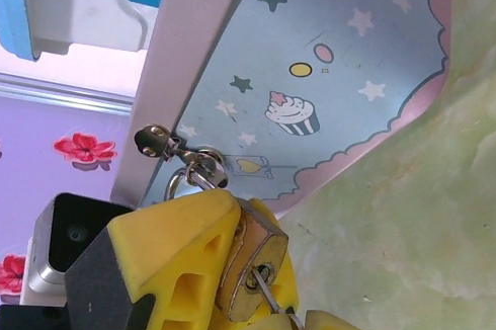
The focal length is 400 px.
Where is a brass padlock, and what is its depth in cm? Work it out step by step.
Pixel: (259, 246)
Edges: (239, 321), (265, 216)
Apparent size = √((265 − 239)² + (321 − 216)²) = 108 px
Physical size ≈ 3.2 cm
Depth = focal length × physical size ÷ apparent size = 400 × 3.2 ÷ 108 = 11.9 cm
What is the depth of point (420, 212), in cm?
16.6
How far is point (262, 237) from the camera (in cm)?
11.1
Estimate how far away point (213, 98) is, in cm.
12.7
